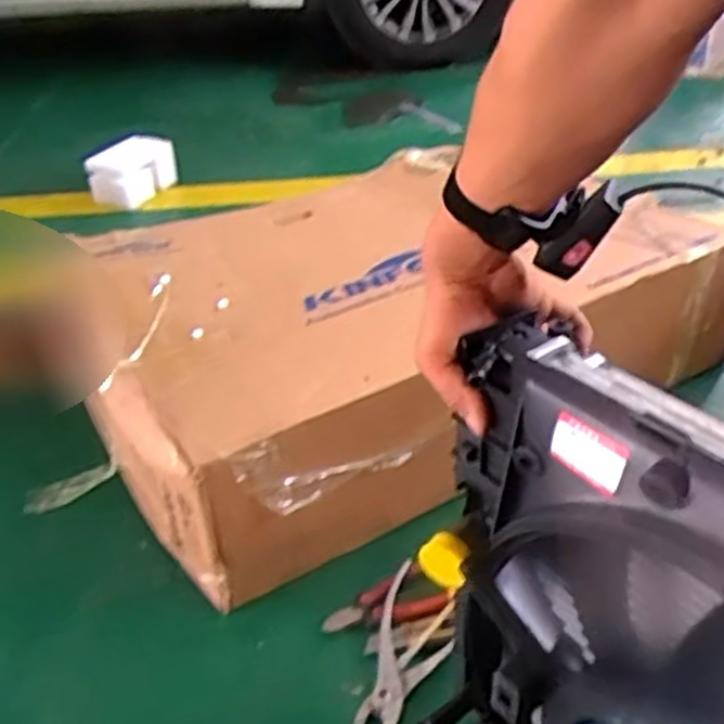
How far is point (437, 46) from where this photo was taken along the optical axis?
250.4 centimetres

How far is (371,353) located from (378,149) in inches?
49.40

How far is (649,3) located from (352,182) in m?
1.333

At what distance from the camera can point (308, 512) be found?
89.3cm

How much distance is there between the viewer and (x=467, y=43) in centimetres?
252.4

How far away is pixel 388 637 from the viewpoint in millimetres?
861

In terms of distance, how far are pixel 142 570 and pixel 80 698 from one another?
0.162 metres

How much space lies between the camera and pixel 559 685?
1.653 feet

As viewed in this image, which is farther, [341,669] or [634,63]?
[341,669]

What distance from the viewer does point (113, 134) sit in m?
2.282

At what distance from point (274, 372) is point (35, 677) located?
41.2 cm

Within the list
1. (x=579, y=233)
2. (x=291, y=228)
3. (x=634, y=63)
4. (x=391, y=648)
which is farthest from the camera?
(x=291, y=228)

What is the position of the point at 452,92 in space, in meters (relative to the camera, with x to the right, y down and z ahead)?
(0.279, -0.831, 2.493)

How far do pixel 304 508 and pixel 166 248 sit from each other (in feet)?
1.979

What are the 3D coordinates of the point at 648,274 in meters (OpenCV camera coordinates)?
(0.390, -0.119, 1.100)

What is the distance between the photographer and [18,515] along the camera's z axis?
1.052m

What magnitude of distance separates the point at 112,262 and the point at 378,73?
153.0 centimetres

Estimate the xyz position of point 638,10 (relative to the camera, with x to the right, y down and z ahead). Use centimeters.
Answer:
(12.2, -15.5, 35.4)

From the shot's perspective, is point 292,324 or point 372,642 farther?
point 292,324

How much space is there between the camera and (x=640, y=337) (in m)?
1.080

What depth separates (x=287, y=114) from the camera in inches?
87.75

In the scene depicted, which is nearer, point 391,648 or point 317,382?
point 391,648

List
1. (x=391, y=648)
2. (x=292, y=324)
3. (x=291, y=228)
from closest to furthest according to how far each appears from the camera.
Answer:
1. (x=391, y=648)
2. (x=292, y=324)
3. (x=291, y=228)
